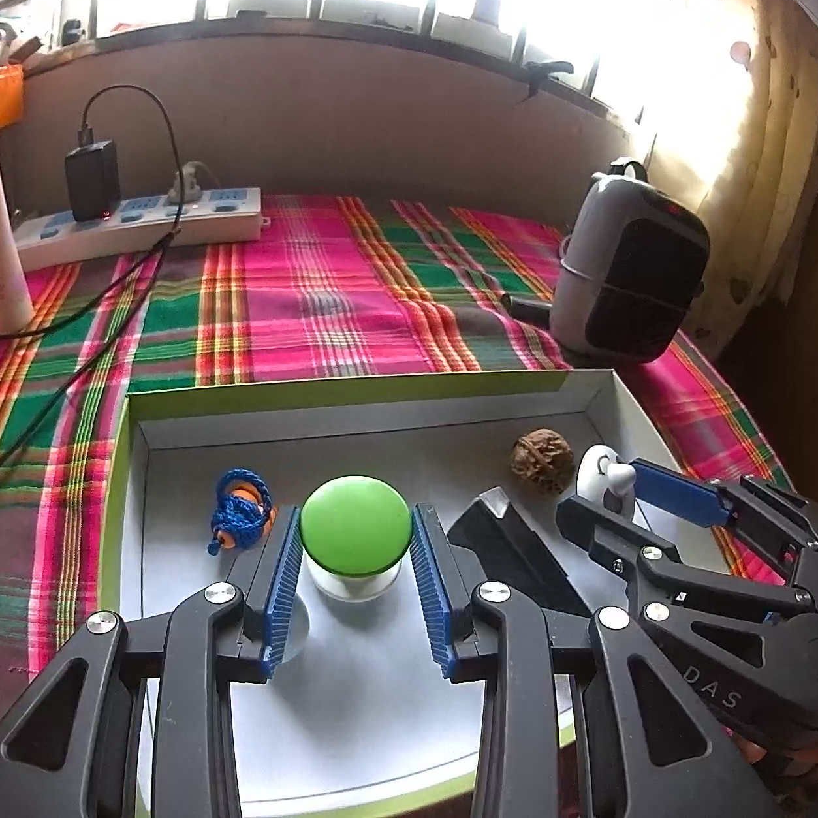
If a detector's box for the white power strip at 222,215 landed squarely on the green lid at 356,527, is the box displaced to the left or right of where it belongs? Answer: right
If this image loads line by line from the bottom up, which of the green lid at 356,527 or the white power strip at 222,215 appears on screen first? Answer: the green lid
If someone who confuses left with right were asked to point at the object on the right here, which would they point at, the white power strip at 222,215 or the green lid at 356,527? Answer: the white power strip
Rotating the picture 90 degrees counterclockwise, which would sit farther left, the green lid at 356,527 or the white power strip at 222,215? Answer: the white power strip
